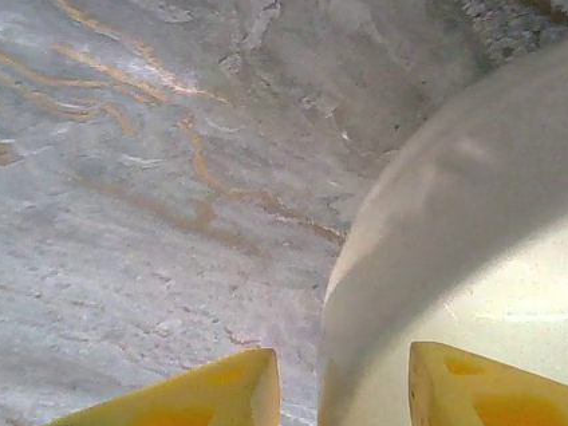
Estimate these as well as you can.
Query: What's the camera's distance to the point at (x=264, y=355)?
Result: 8.8 cm.
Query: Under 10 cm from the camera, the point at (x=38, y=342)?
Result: No.
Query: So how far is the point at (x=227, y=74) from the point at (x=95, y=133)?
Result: 3.2 cm.
